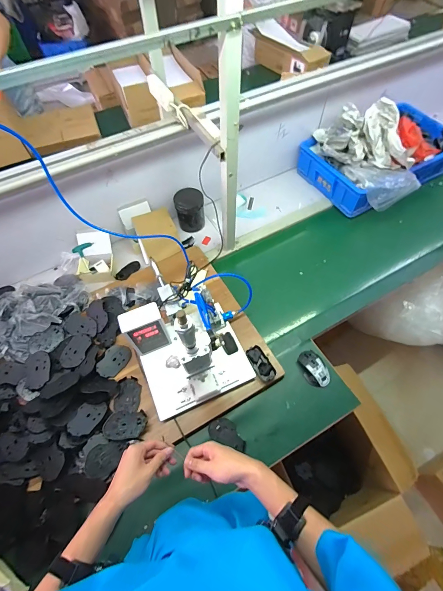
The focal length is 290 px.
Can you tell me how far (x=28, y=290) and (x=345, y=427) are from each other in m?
1.352

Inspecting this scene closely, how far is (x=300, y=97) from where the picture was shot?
112.9 cm

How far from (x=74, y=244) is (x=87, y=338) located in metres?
0.398

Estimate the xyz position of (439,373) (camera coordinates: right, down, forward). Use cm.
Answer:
(122.2, 43.5, 164.4)

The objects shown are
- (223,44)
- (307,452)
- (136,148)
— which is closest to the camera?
(223,44)

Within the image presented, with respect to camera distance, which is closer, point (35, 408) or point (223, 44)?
point (223, 44)

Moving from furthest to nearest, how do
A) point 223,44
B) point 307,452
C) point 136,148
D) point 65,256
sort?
point 307,452
point 65,256
point 136,148
point 223,44

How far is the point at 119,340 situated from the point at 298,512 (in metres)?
0.721

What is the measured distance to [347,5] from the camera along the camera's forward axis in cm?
169.7

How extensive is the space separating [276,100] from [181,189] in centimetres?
47.9

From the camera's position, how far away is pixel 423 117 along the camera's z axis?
1.395 meters

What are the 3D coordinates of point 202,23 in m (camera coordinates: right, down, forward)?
(-0.037, -0.517, 0.557)

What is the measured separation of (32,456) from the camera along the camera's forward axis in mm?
787

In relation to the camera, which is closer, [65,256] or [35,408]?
[35,408]

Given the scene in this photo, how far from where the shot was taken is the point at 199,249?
115.4 cm

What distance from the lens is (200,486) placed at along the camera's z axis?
2.558 feet

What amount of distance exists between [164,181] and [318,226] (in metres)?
0.650

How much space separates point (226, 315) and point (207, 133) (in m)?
0.557

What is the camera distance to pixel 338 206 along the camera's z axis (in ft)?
4.206

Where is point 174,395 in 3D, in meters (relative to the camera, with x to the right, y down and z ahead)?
(-0.137, 0.291, 0.855)

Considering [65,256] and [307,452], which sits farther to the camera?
[307,452]

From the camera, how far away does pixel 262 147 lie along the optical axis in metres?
1.245

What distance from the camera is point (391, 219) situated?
1.263 meters
